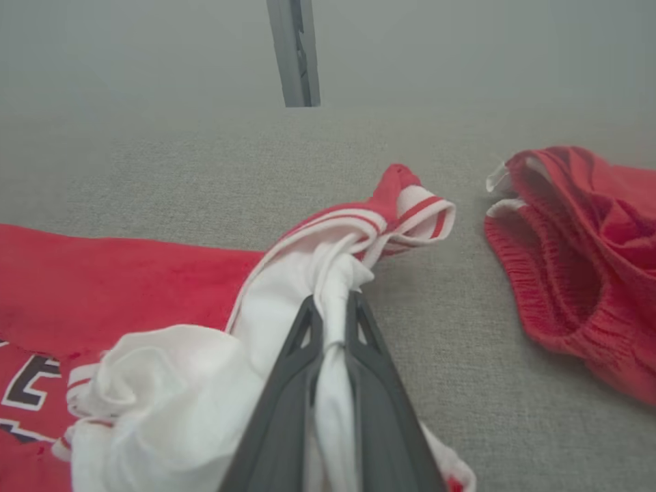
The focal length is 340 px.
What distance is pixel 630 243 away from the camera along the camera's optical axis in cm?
11.0

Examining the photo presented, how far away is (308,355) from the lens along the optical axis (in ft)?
0.24

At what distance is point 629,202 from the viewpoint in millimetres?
119

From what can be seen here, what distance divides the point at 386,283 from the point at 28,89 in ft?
2.91

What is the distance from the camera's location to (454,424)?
5.00 inches

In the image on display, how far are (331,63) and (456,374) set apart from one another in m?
0.59

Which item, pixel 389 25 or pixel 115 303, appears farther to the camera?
pixel 389 25

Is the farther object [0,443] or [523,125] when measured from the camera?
[523,125]

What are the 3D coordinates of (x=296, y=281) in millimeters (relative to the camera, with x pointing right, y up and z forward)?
(-10, -11, 102)

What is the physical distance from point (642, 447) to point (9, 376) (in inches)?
10.51

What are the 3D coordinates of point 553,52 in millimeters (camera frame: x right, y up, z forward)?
(349, 299, 533)

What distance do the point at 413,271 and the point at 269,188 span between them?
11.8 cm

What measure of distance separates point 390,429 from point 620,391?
0.439 feet

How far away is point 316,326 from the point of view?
0.272 ft

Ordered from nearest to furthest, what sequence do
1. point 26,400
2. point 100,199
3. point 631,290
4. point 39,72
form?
1. point 631,290
2. point 26,400
3. point 100,199
4. point 39,72

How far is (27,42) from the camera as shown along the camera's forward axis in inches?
24.53

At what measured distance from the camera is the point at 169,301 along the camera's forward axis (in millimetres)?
163

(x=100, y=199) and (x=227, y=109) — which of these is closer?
(x=100, y=199)

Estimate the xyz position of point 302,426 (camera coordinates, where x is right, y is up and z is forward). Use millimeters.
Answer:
(-5, -33, 60)

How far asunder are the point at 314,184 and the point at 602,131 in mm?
252

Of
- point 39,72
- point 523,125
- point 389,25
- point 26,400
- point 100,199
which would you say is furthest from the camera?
point 39,72

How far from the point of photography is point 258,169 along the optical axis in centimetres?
25.8

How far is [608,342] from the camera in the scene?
112 mm
